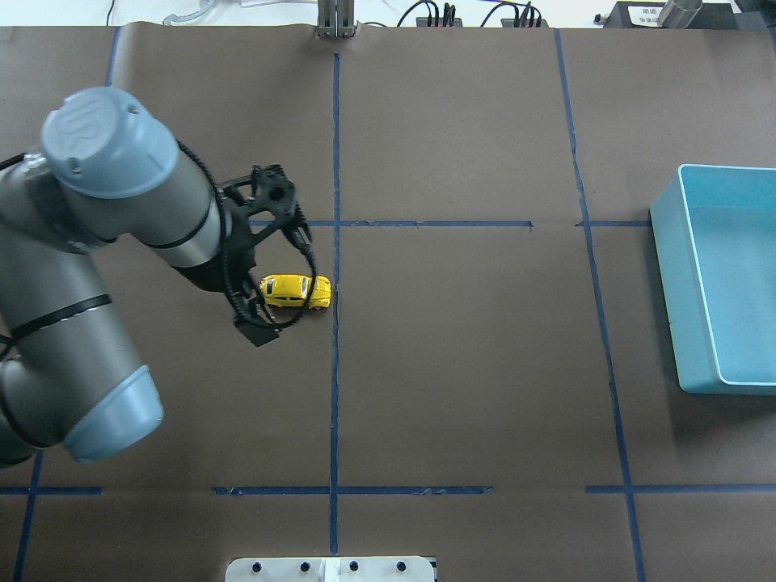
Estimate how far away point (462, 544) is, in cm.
73.6
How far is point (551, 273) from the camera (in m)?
0.874
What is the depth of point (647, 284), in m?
0.862
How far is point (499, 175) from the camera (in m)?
0.934
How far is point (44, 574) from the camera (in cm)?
71.4
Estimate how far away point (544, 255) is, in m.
0.887
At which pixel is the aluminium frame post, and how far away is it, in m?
(335, 18), 0.991 m
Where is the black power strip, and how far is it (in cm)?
(420, 14), 118.5 cm
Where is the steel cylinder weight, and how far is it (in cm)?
(675, 14), 107.6 cm
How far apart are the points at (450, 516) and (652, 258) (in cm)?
50.2
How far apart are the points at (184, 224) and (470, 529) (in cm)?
55.0
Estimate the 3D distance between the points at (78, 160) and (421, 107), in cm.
72.6
